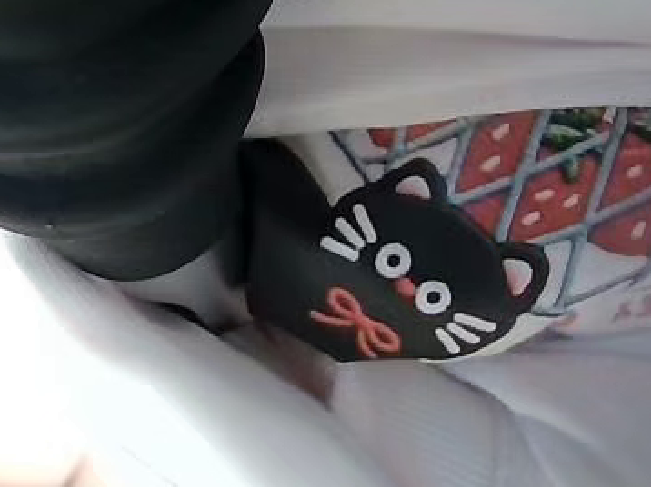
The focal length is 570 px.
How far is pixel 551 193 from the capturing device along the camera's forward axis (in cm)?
9.4

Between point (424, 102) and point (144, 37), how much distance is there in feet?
0.130

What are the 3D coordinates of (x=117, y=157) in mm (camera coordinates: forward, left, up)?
(73, 27, 11)

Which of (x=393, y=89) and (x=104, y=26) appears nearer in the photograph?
(x=104, y=26)

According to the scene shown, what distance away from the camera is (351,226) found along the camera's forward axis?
89 millimetres

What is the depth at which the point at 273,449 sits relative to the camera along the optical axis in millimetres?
92

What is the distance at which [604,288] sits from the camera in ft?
0.340

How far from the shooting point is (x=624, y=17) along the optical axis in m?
0.087

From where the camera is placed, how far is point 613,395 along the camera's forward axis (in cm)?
10.9

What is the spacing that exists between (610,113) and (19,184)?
0.090 metres

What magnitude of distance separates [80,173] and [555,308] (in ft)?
0.259

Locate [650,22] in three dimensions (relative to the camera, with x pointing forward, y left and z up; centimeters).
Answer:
(8.8, -4.7, 3.2)

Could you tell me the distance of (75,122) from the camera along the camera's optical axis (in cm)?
6.5

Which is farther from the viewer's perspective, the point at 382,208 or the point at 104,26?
the point at 382,208

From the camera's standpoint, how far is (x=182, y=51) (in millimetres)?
65

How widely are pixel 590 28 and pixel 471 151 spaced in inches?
0.93

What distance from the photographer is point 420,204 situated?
8.9 centimetres

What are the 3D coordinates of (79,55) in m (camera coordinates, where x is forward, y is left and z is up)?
(0.061, 0.026, 0.020)
